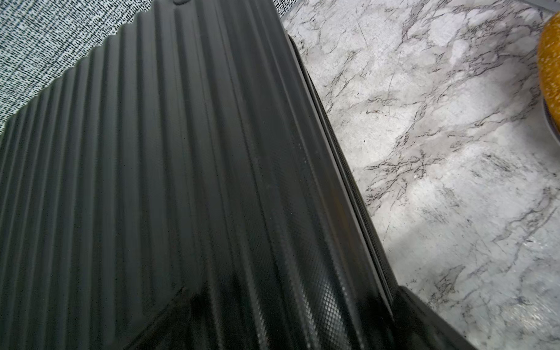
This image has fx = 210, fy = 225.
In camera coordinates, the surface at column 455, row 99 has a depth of 261 millimetres.
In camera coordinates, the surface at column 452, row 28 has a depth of 281 millimetres.
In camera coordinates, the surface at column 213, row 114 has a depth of 113 millimetres.
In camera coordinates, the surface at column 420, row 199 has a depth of 250 millimetres.
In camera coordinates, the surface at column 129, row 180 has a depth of 118 millimetres.
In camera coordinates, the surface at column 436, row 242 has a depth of 235 millimetres.
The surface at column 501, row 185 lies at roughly 227 millimetres from the camera.
